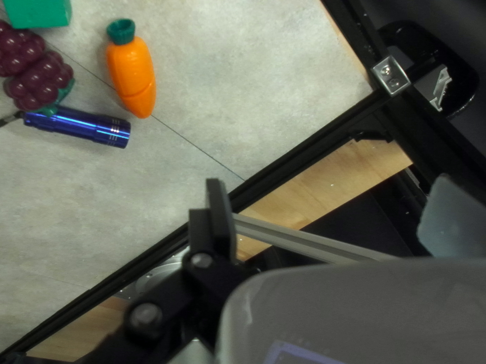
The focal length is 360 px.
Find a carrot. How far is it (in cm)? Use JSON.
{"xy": [132, 73], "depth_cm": 27.1}
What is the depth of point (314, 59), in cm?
31.9
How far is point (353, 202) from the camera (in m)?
0.607
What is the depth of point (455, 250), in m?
0.132
